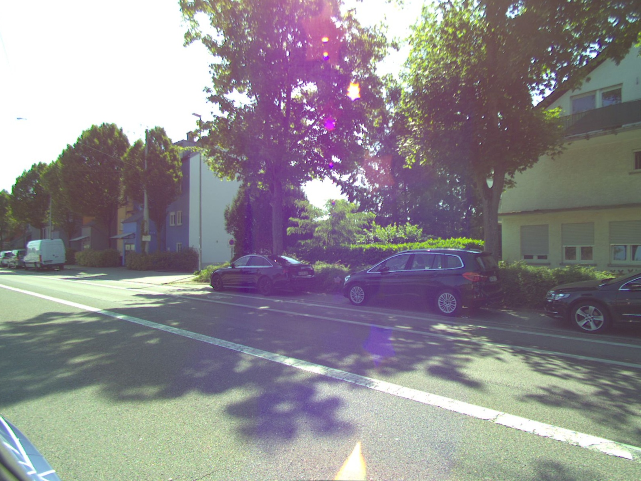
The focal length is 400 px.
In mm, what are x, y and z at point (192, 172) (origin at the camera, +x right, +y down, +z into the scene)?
(-10800, -5561, 34106)

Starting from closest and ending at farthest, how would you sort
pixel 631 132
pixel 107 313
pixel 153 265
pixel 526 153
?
1. pixel 107 313
2. pixel 526 153
3. pixel 631 132
4. pixel 153 265

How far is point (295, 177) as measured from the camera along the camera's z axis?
66.6 ft

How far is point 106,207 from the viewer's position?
3729 cm

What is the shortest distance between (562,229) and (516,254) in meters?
2.29

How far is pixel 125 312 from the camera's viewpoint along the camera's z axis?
9.62 metres

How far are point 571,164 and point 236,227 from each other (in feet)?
59.9

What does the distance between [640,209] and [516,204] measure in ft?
15.8

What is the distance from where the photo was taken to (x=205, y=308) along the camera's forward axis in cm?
1076

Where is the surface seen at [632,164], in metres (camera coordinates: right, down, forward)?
(12.25, -2.90, 15.35)

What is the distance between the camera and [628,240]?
15.5m

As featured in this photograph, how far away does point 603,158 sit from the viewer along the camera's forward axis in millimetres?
16106

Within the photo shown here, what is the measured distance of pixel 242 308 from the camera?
36.0ft

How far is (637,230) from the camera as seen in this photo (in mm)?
15247

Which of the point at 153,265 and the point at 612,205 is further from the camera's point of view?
the point at 153,265

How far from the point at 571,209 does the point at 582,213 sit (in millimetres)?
1188

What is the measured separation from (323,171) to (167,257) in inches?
691

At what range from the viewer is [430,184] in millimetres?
33812

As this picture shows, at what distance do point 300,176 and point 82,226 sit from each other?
147 feet

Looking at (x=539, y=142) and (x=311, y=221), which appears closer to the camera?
(x=539, y=142)

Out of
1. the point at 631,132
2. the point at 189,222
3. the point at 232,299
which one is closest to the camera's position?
the point at 232,299

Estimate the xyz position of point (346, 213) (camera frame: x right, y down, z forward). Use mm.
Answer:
(1320, -1337, 20359)

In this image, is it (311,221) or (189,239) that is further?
(189,239)
